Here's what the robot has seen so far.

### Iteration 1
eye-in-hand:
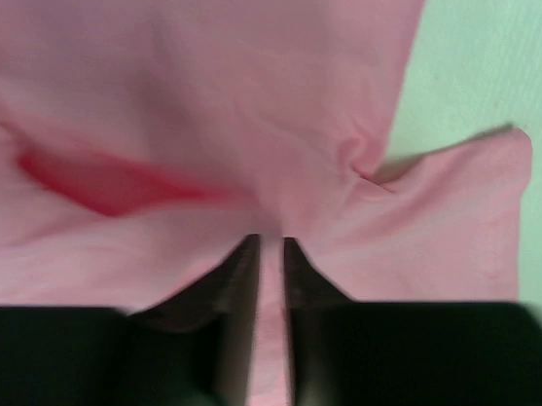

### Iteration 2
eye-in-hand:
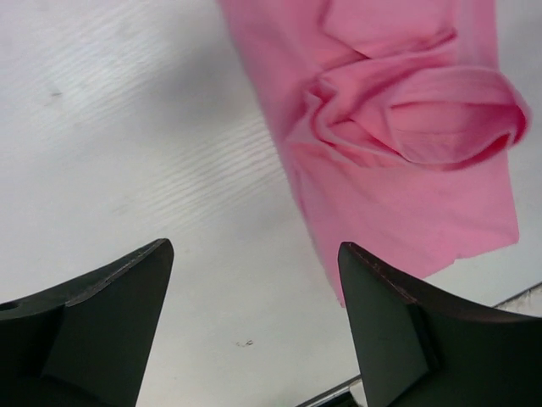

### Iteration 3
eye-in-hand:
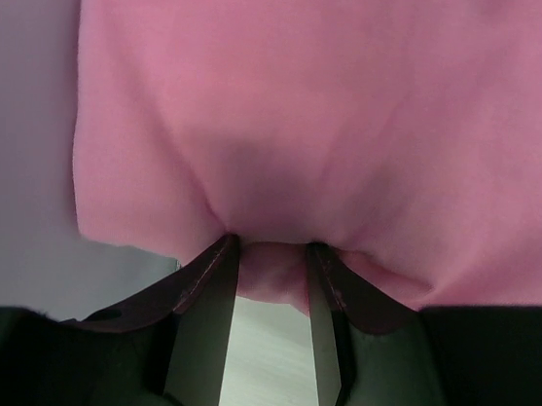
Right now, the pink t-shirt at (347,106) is 0.059 metres from the gripper tips.
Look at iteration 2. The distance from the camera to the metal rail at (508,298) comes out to 0.398 metres.
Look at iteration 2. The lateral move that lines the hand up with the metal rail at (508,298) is 0.299 metres right.
